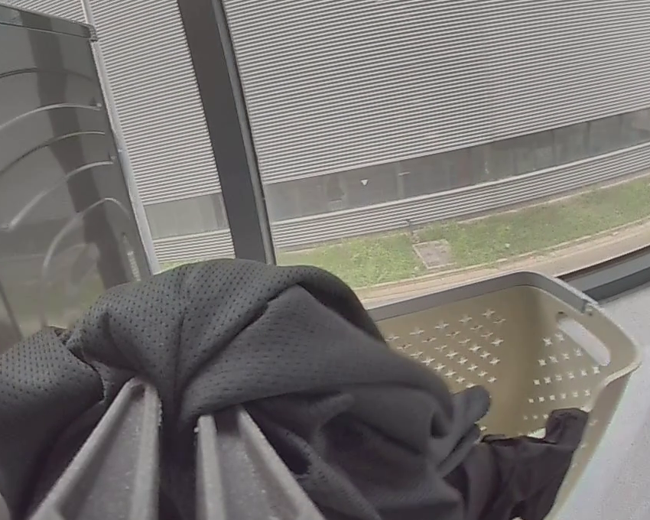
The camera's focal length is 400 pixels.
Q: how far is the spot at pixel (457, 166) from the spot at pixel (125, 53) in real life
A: 810 mm
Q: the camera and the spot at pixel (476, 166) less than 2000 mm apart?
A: yes
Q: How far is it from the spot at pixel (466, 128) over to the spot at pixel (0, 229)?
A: 918 mm
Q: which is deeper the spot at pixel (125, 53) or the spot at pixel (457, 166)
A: the spot at pixel (457, 166)
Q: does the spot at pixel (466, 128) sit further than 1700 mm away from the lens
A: no
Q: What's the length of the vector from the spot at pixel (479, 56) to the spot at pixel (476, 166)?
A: 251 mm
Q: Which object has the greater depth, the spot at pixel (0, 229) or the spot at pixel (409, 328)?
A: the spot at pixel (409, 328)
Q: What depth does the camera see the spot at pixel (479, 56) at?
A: 830 mm
